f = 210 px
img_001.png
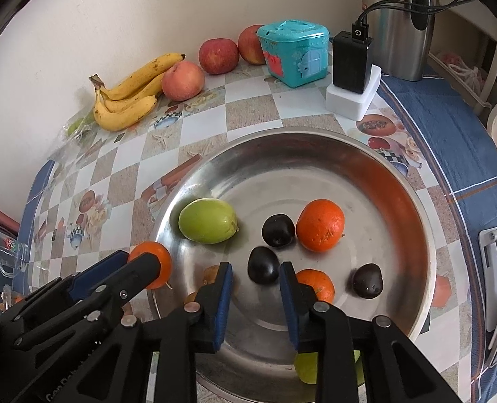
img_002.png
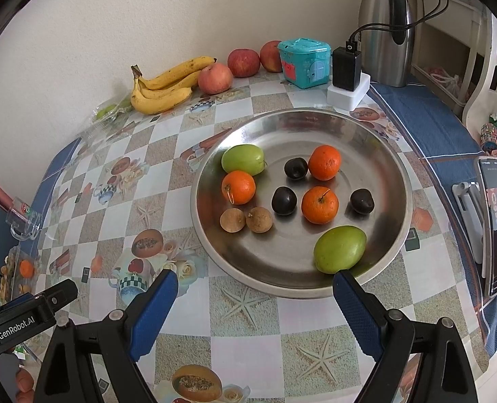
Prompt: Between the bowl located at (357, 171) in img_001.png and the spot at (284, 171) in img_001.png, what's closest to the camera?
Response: bowl located at (357, 171) in img_001.png

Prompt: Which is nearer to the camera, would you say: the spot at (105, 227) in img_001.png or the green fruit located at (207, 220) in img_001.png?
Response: green fruit located at (207, 220) in img_001.png

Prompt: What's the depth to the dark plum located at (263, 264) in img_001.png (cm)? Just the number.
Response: 14.5

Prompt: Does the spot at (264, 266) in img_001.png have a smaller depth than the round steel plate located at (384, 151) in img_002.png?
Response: Yes.

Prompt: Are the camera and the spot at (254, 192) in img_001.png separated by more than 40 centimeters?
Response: No.

